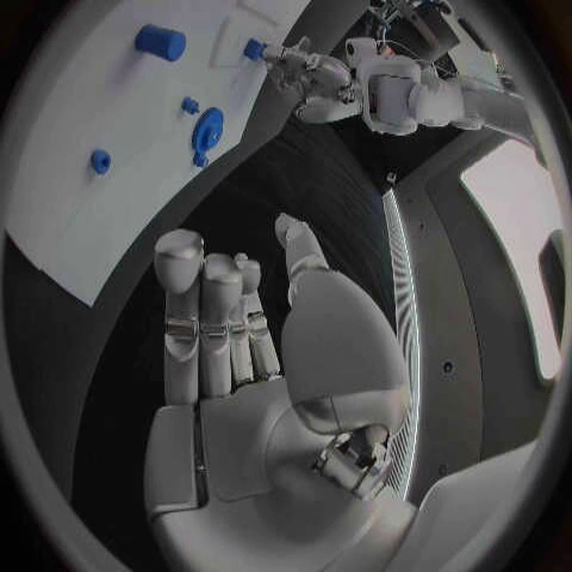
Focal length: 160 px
Q: Estimate the distance from the camera to pixel (216, 117).
A: 16.7 cm
Q: Estimate the distance from the camera to pixel (324, 227).
A: 123.4 cm
Q: Estimate the distance from the camera to pixel (236, 131).
A: 27.8 cm
